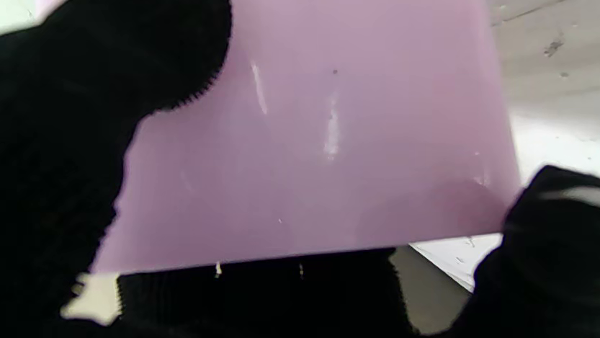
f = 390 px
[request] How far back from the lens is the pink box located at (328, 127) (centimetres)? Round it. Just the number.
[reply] 10
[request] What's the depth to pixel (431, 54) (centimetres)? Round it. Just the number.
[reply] 11
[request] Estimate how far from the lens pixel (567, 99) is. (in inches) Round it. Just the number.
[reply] 7
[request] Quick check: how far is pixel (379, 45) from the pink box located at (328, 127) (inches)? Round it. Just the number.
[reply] 1
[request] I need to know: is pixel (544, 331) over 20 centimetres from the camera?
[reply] No.
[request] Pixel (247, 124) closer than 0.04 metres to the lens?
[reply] No.
